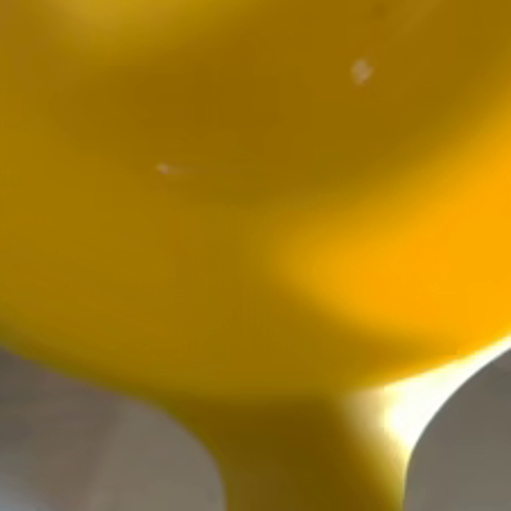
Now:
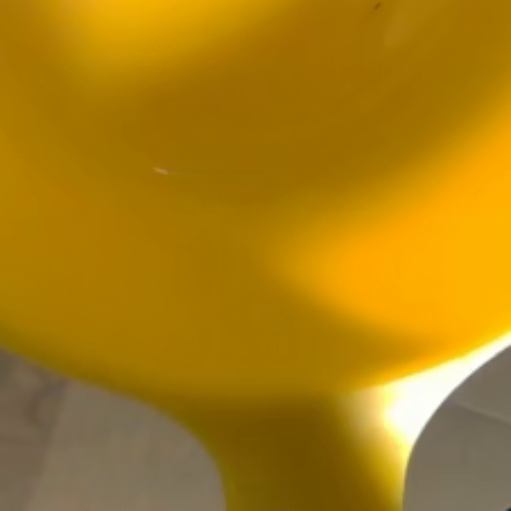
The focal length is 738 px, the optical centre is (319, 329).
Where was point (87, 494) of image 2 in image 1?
[156, 442]
